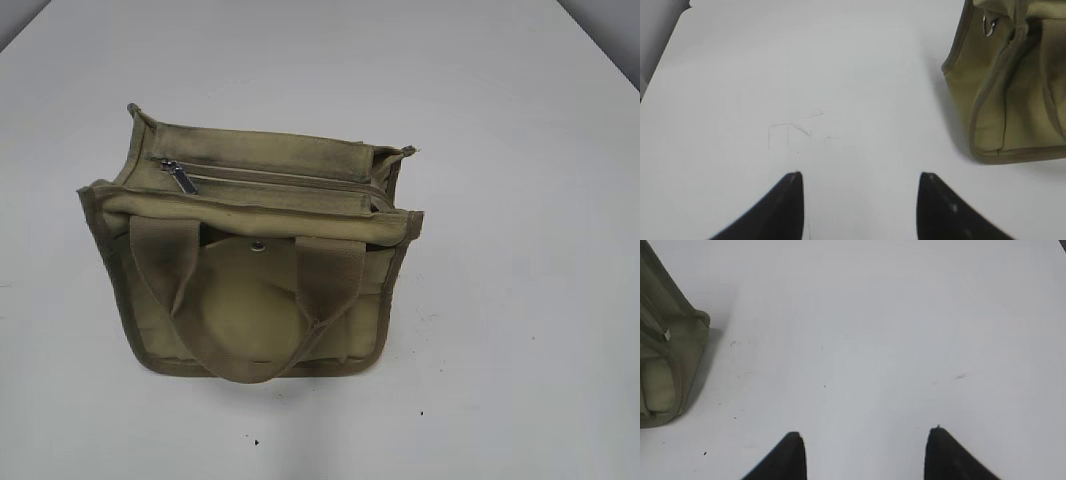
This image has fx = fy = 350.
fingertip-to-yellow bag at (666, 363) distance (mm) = 349
